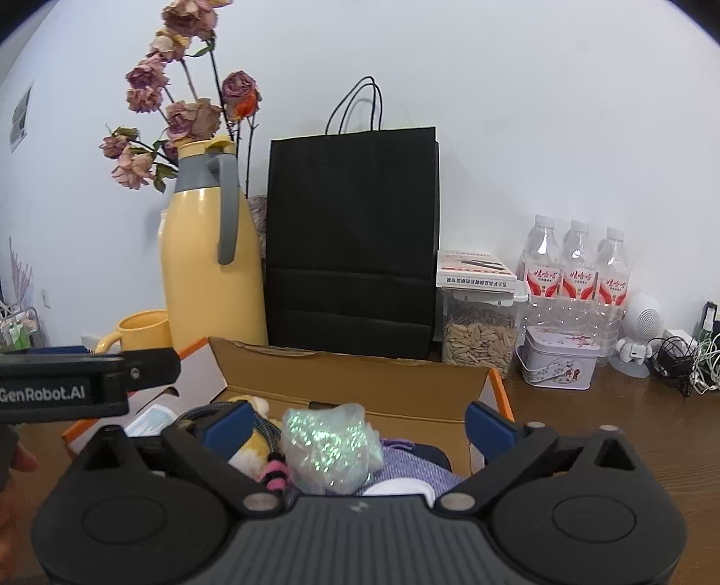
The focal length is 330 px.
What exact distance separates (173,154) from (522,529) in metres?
0.529

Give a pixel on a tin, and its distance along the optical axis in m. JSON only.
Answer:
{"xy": [558, 360], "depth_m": 0.384}

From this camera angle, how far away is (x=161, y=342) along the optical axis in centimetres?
41.1

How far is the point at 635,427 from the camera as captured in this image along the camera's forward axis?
29.4 centimetres

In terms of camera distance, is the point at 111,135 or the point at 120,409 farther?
the point at 111,135

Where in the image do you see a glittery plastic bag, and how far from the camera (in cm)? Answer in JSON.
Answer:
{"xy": [329, 446], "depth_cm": 17.8}

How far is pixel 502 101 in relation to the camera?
1.337ft

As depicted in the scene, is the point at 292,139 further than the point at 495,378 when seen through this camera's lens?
Yes

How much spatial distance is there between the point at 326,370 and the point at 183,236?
9.09 inches

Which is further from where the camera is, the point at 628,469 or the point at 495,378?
the point at 495,378

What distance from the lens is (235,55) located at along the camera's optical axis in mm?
485

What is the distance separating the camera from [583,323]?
1.428ft

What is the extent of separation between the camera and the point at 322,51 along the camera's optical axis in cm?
45.0

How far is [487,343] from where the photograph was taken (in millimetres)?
414

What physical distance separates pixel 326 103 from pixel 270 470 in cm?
55.7

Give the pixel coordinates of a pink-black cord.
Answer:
(277, 477)

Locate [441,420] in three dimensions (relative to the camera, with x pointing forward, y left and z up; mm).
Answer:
(340, -86, -102)

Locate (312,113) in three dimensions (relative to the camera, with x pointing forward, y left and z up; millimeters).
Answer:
(498, 86, 370)

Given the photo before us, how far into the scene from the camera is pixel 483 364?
1.394ft

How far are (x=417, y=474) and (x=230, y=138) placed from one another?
14.92 inches
